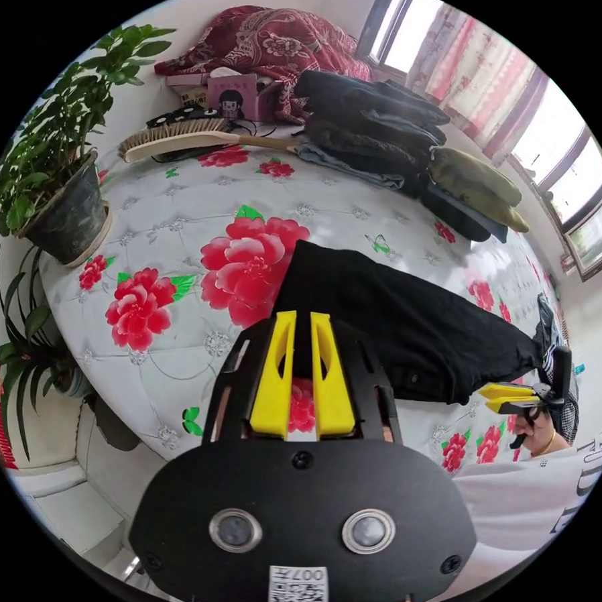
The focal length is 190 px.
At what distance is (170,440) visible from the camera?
0.18 m

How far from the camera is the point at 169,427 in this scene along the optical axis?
0.18 meters

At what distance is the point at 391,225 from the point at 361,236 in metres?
0.11

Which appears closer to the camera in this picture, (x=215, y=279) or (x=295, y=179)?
(x=215, y=279)

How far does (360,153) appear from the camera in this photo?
1.330ft

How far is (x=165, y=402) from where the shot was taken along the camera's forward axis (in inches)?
7.81

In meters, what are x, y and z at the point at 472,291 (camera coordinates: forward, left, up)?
(0.395, -0.481, 0.034)

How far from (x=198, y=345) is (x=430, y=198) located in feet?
2.34

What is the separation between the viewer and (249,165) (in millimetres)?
416

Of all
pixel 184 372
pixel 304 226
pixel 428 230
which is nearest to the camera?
pixel 184 372

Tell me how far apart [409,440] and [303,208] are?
487mm

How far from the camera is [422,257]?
1.284ft

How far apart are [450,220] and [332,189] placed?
41.8cm

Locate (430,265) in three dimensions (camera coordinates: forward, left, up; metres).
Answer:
(0.388, -0.310, 0.091)

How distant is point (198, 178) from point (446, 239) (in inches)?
27.69

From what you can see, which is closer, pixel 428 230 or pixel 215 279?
pixel 215 279

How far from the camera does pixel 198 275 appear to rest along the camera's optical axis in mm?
284

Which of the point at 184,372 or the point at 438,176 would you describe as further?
the point at 438,176

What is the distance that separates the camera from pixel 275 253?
0.32 metres

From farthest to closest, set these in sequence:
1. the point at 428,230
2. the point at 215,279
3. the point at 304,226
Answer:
the point at 428,230
the point at 304,226
the point at 215,279

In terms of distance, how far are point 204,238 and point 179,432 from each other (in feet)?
1.04

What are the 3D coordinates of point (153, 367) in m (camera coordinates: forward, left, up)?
(0.215, 0.217, -0.092)

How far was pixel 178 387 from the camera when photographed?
0.21m
